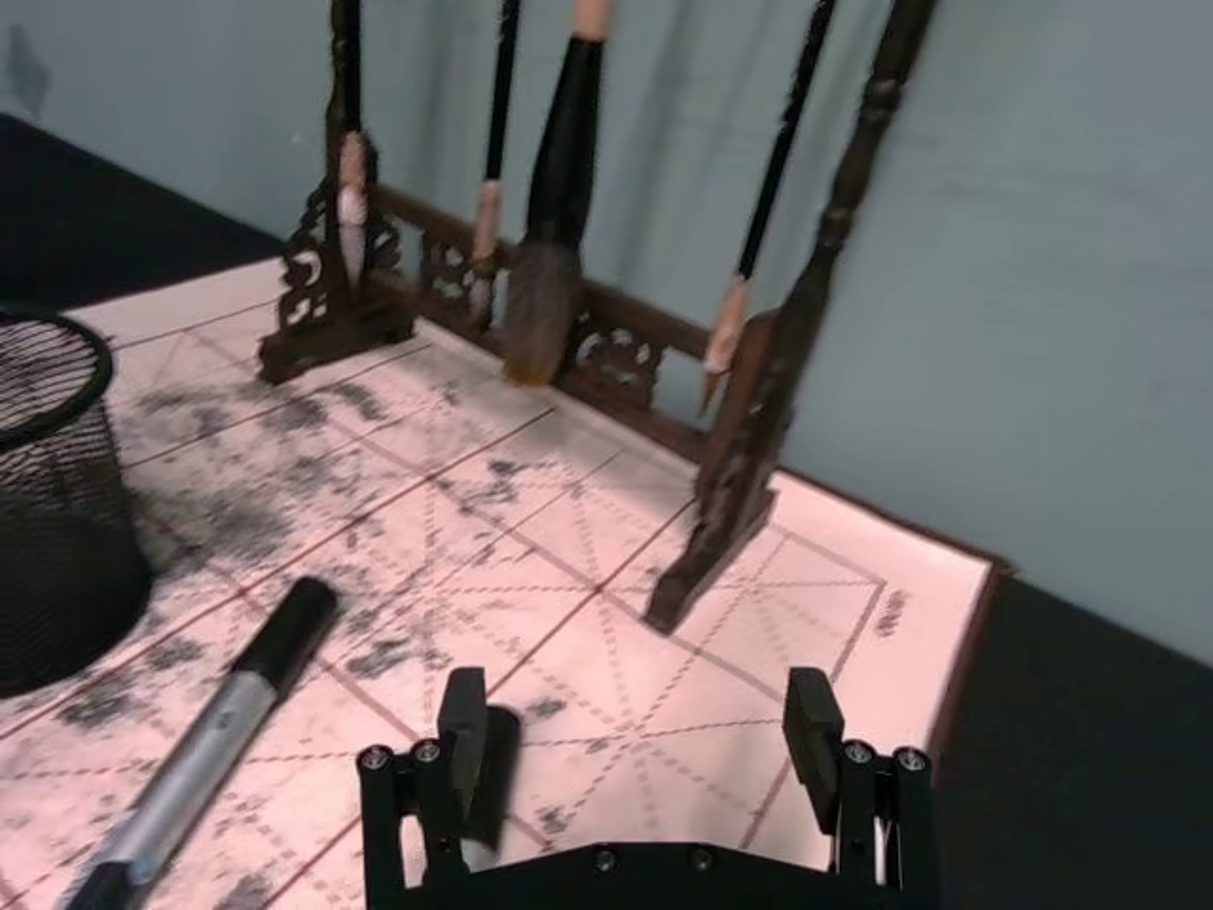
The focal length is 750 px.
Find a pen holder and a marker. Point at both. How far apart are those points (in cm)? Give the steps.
Pen holder: pixel (50, 512), depth ≈ 21.3 cm
Marker: pixel (209, 740), depth ≈ 21.6 cm
Offset across the image ≈ 8.0 cm
Depth offset = 21.6 − 21.3 = 0.3 cm
Total distance = √(offset across the image² + depth offset²) = √(8.0² + 0.3²) = 8.0 cm
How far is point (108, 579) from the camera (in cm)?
24.3
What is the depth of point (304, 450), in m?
0.355
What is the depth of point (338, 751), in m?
0.237
